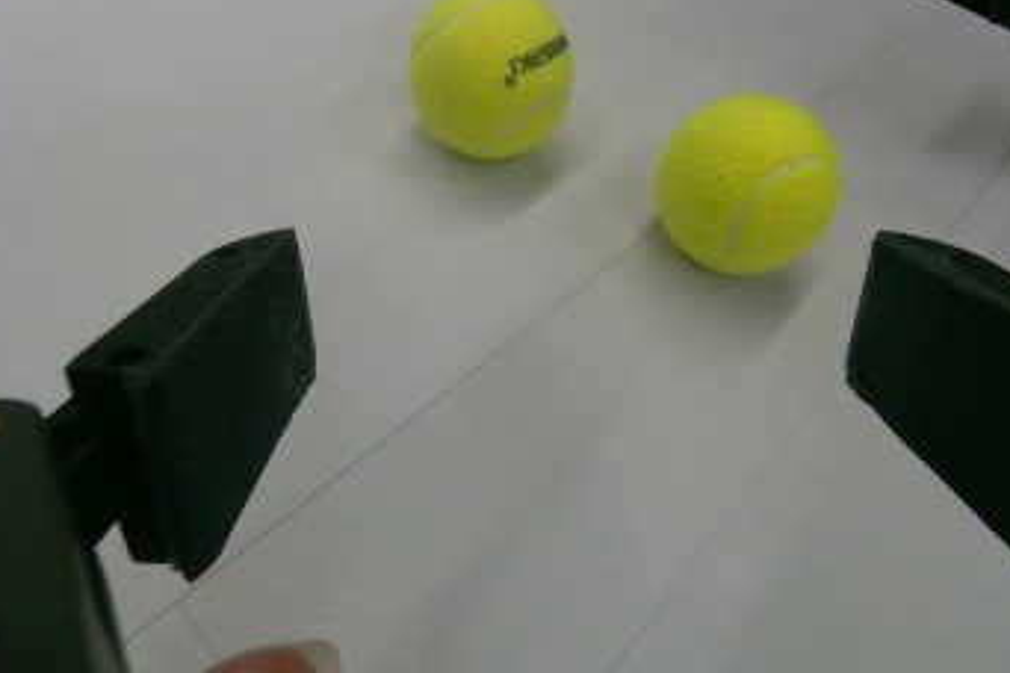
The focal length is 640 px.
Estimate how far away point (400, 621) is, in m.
0.165
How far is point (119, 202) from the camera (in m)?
0.229
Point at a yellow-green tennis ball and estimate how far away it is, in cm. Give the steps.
Location: (751, 157)
Endpoints: (657, 184), (840, 184)
Size in pixels = 840 - 657 = 183 px
Actual size ≈ 6.3 cm
Distance = focal length × actual size / size in pixels = 640 × 6.3 / 183 = 22.0 cm
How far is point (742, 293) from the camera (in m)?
0.254
